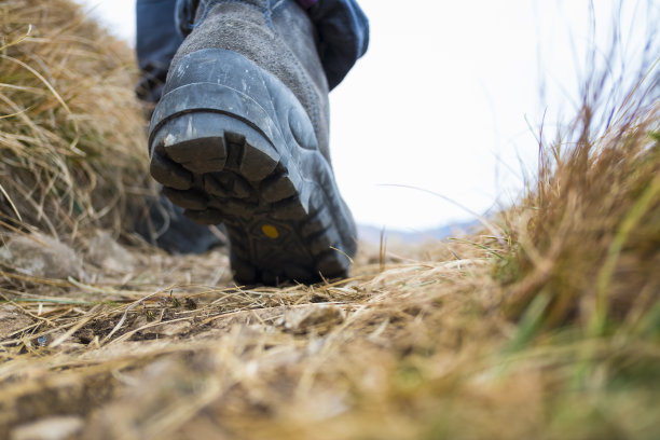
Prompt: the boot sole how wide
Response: 4.4 in

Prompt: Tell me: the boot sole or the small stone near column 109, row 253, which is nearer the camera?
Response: the boot sole

